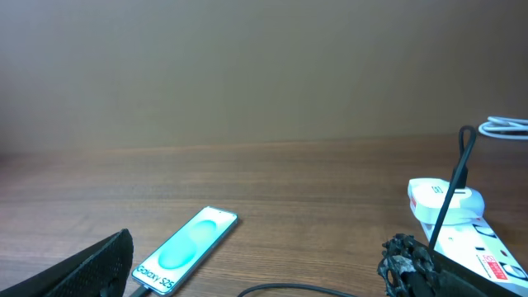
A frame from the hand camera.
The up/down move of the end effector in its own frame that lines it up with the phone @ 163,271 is 19.6 cm down.
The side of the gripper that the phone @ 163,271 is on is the left.
